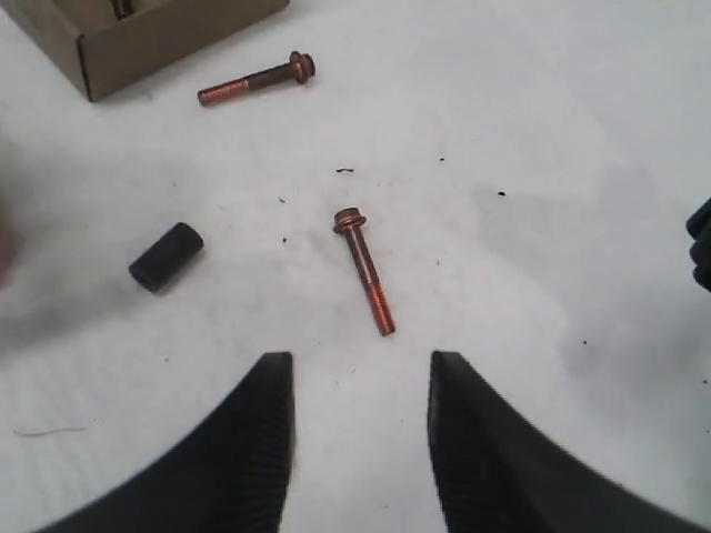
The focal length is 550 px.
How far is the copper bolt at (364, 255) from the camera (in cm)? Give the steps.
True size ≈ 6.5 cm
Endpoints: (343, 210), (393, 319)
Size in pixels = √((393 − 343)² + (319 − 210)²) = 120 px
Distance from the camera = focal length × true size / size in pixels = 550 × 6.5 / 120 = 29.8 cm
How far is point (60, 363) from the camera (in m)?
0.239
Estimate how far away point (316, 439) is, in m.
0.260
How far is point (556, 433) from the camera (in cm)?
30.1
